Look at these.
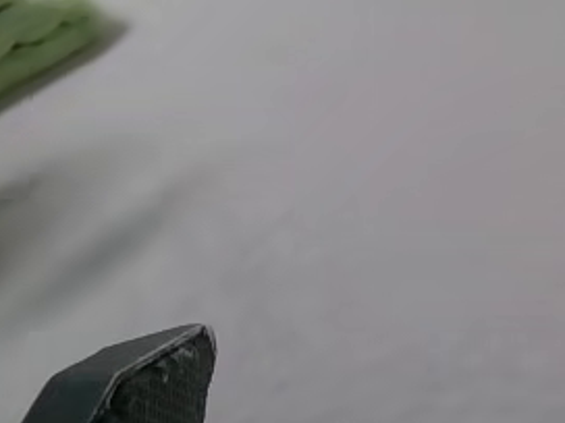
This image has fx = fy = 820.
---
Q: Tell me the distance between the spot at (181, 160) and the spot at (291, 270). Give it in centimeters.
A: 10.5 cm
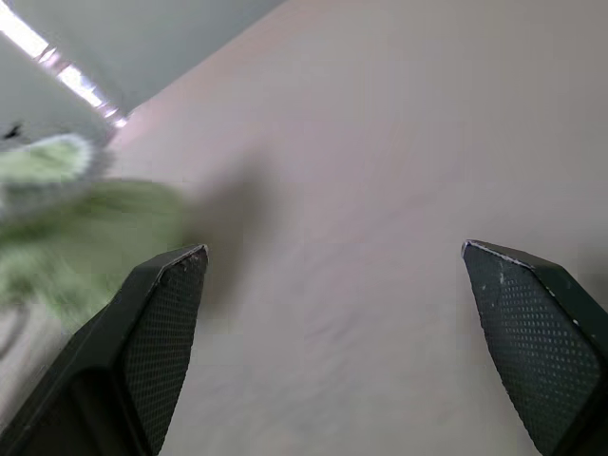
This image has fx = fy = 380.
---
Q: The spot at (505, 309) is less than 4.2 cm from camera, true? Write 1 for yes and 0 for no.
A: 0
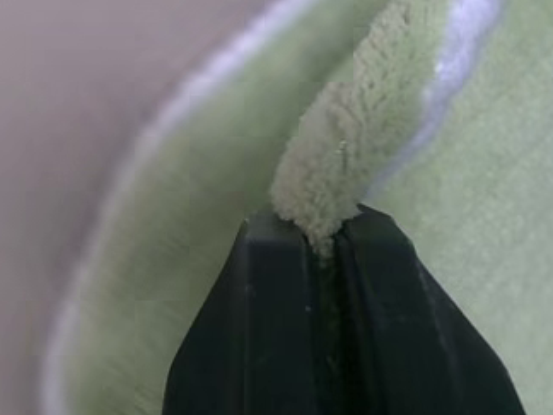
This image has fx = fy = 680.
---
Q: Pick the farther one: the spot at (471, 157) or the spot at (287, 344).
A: The spot at (471, 157)
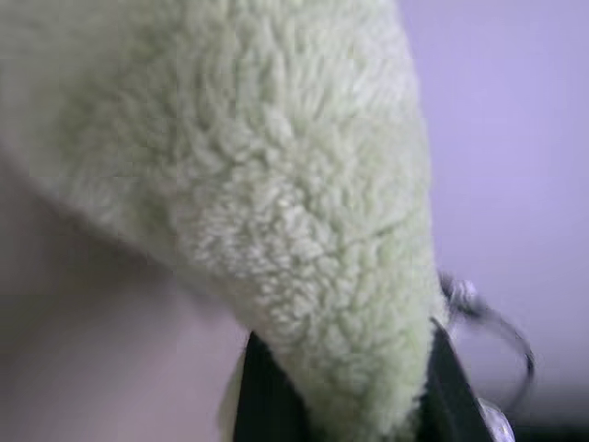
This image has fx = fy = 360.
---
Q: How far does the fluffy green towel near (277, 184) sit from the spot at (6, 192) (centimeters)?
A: 9.2 cm
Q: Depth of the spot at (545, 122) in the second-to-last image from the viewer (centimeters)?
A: 11.5 cm
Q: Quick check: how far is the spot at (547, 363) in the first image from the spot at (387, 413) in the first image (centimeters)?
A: 4.1 cm
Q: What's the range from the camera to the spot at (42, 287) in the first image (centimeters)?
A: 30.7 cm
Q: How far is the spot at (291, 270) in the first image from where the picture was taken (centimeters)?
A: 26.0 cm
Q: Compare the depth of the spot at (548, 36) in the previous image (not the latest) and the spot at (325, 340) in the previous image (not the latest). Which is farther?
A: The spot at (548, 36) in the previous image (not the latest)
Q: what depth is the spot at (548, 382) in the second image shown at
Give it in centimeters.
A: 6.7 cm
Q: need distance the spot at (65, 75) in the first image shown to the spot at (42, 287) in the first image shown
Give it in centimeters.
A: 21.0 cm
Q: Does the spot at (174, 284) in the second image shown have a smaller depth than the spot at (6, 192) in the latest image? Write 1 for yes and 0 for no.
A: 1
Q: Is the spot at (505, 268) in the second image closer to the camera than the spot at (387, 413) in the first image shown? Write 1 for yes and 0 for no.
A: 1
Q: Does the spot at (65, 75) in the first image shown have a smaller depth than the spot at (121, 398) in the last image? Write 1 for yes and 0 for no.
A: 0
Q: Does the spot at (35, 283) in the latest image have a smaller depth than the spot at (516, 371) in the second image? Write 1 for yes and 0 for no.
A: 0
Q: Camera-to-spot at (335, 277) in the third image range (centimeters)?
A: 7.9 cm
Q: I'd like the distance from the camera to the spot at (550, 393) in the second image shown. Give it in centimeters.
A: 6.6 cm
